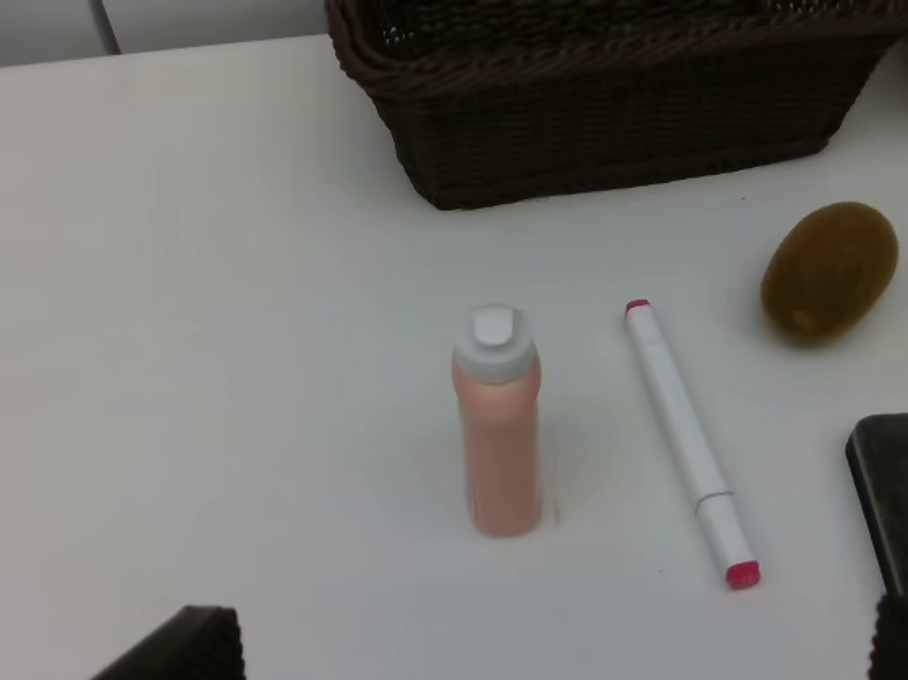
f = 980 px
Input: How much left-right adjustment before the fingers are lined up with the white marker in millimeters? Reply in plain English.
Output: Approximately 75 millimetres right.
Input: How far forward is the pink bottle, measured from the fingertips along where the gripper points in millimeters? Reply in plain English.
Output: 222 millimetres or so.
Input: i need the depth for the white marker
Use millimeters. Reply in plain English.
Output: Looks like 434 millimetres.
